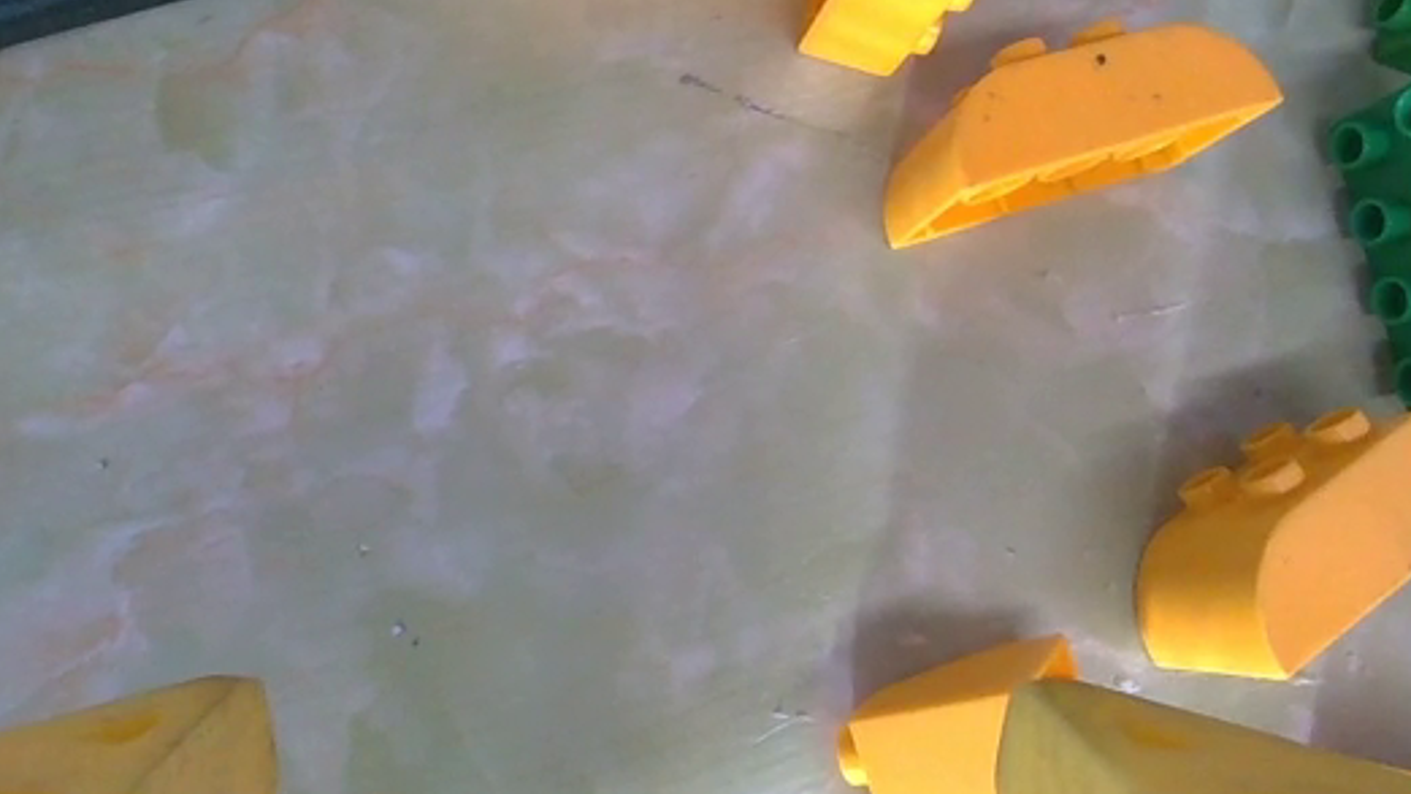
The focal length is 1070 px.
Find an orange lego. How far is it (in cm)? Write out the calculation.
Pixel: (1052, 126)
Edge pixels: (899, 164), (1255, 57)
Span in pixels = sqrt((1255 - 899)^2 + (164 - 57)^2) = 372 px
Real span ≈ 6.3 cm
Depth = focal length * real span / span in pixels = 1070 * 6.3 / 372 = 18.1 cm
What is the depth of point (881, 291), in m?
0.198
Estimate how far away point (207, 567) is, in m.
0.171
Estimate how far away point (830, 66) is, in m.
0.207
